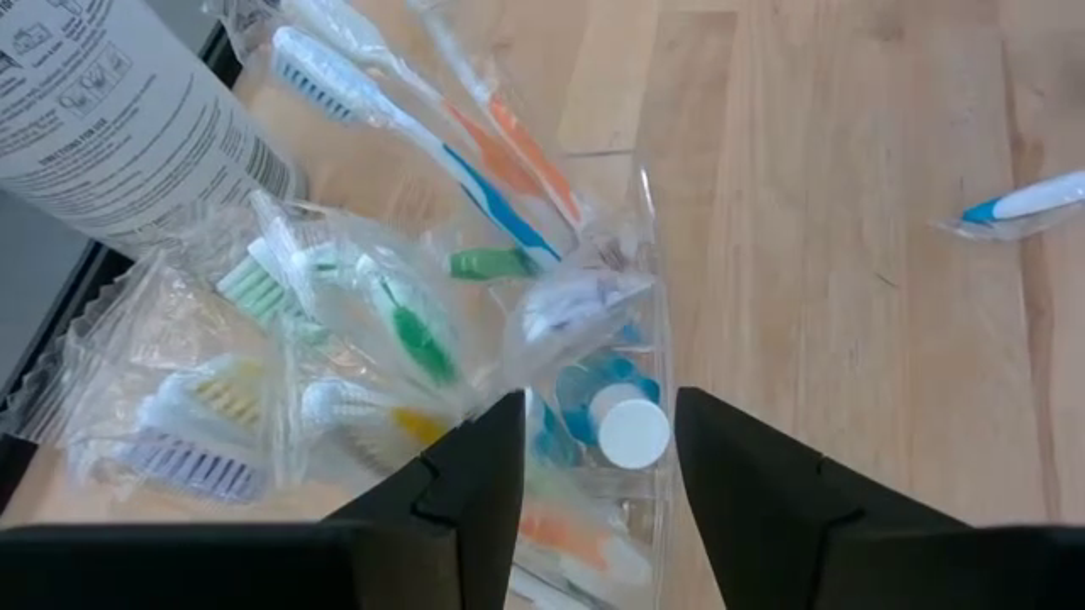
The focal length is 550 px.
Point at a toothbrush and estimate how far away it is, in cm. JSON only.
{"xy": [336, 87], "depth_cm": 15.8}
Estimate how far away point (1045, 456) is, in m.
0.218
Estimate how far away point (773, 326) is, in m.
0.258
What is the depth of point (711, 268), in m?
0.275
